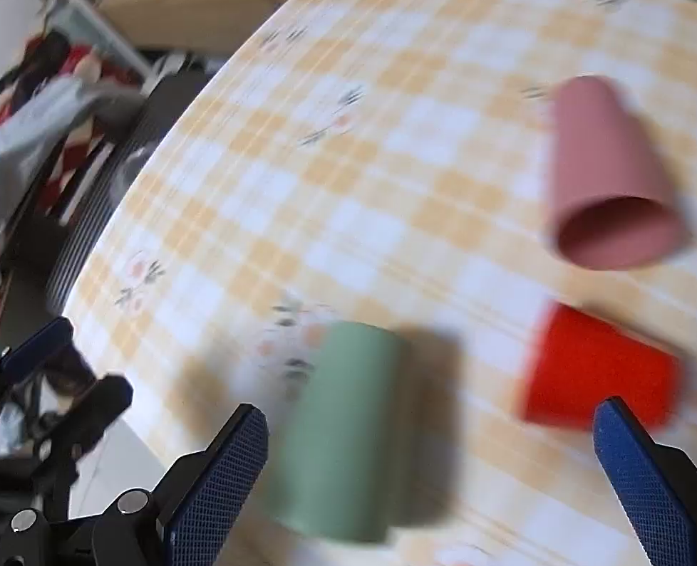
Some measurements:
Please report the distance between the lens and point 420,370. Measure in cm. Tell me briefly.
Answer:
24.9 cm.
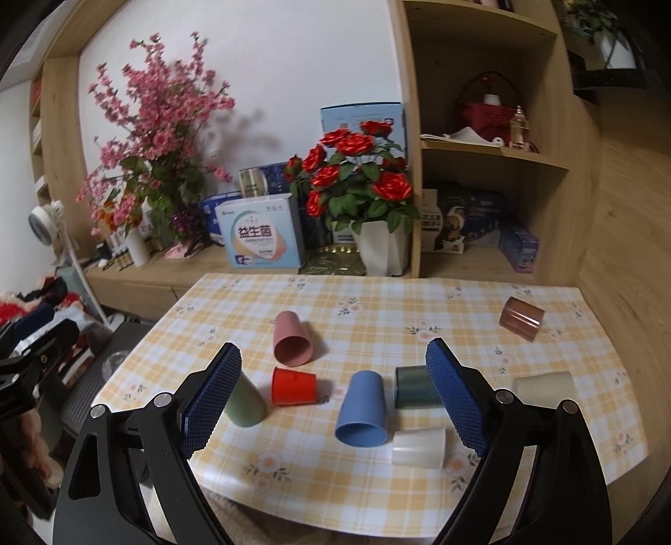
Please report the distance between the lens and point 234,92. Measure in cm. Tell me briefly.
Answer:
81.3 cm.
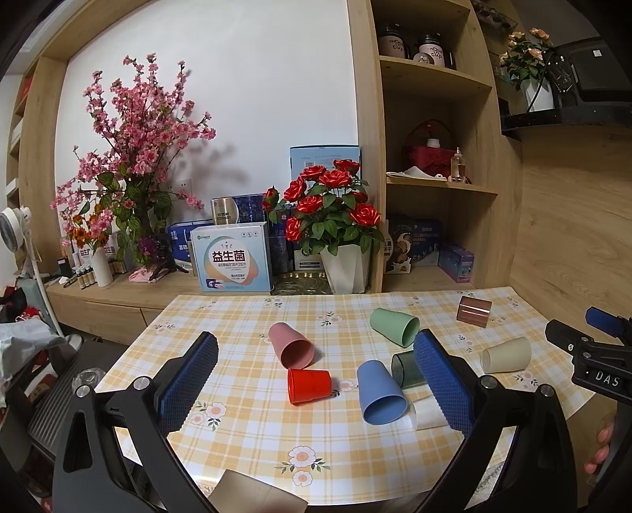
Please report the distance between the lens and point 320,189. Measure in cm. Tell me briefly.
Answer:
60.1 cm.
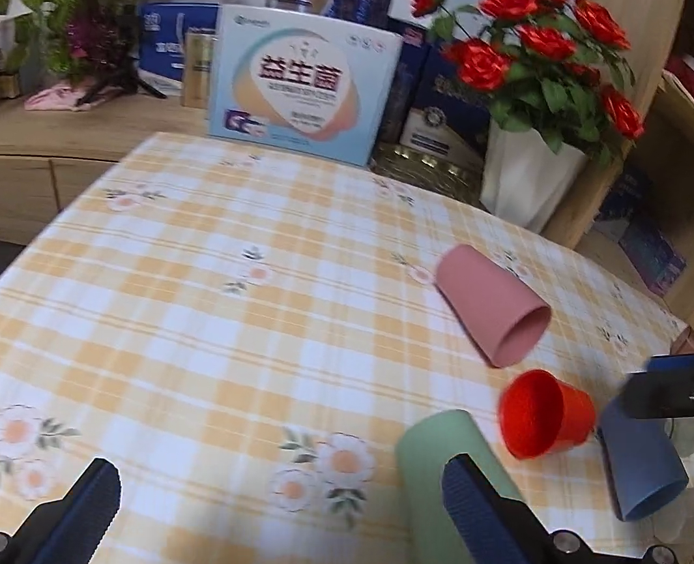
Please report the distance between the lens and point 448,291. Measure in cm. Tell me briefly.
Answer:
37.0 cm.
